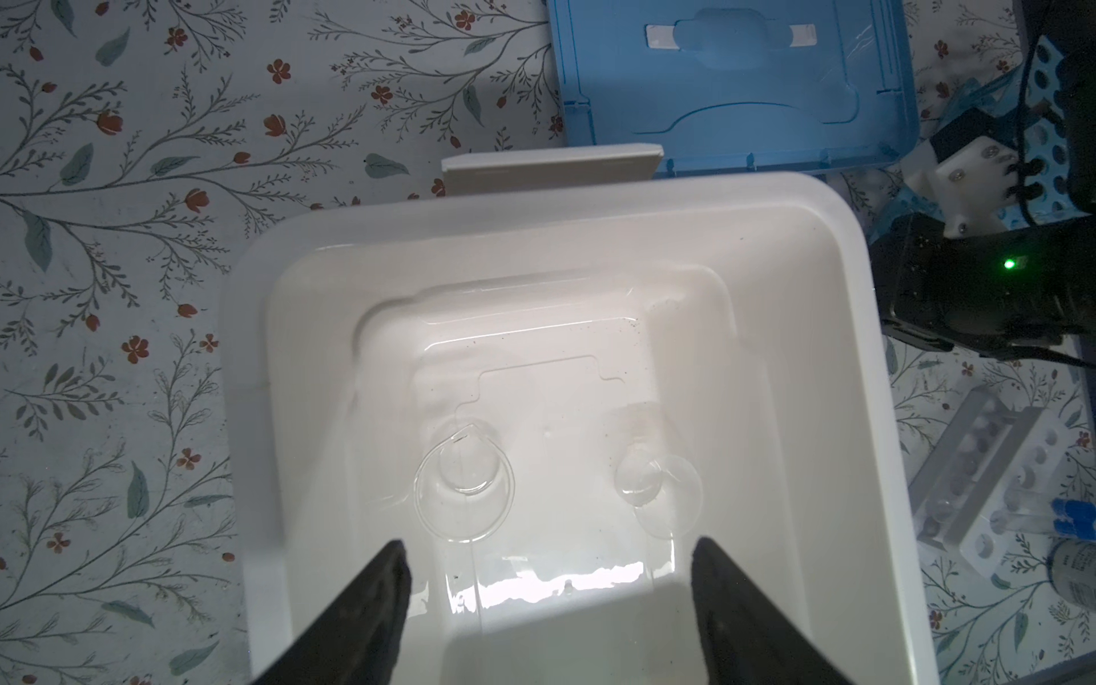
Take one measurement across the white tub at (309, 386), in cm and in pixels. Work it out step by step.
Real size ~ 23.6 cm
Edge pixels: (239, 481), (895, 424)
Size in the image = sqrt((895 - 239)**2 + (481 - 424)**2) = 658 px
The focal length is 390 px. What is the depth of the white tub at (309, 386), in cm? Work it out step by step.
Distance from the camera = focal length * real size / size in the image = 390 * 23.6 / 658 = 14.0 cm
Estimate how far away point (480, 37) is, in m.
0.315
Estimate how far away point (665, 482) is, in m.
0.315
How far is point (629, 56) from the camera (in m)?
0.327
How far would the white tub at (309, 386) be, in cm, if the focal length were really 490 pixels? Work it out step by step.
Distance from the camera = focal length * real size / size in the image = 490 * 23.6 / 658 = 17.6 cm
